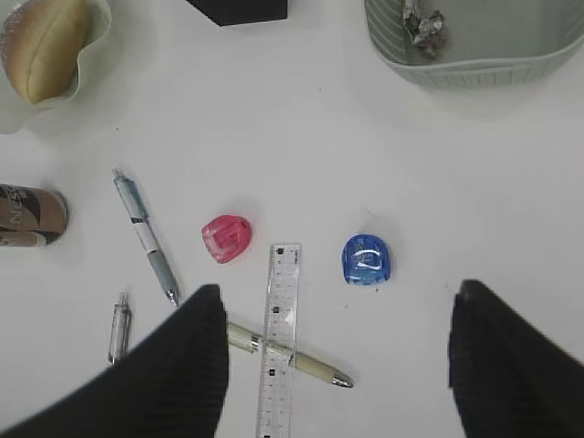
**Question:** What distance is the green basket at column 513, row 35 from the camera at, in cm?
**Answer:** About 43 centimeters from the camera.

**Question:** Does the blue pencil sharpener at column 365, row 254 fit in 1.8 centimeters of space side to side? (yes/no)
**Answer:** No

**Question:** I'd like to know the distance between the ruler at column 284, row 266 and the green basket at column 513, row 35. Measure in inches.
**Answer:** It comes to 11 inches.

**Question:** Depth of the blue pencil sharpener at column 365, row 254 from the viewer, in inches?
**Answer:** 17 inches.

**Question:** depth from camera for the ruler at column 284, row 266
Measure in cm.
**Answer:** I'd estimate 46 centimeters.

